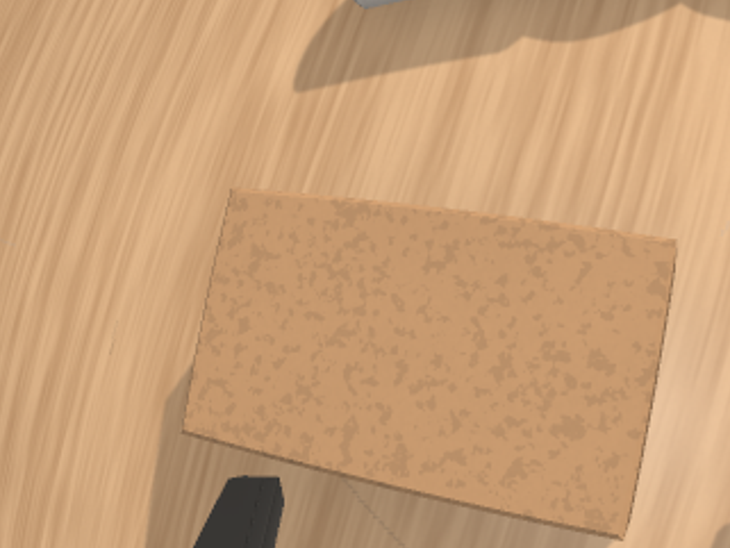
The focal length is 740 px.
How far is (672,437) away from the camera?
0.338 ft

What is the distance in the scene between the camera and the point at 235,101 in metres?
0.147

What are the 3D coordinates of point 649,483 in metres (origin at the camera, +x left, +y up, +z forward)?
(-0.043, -0.031, 0.103)

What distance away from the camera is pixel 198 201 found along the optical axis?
145 mm

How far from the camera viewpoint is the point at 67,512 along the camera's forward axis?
0.476ft

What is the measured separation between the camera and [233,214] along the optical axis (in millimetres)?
113

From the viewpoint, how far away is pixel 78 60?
0.169 meters

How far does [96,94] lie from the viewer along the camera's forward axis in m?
0.164

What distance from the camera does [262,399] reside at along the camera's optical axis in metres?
0.105

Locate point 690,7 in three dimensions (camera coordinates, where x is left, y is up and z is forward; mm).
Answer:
(-54, 48, 115)
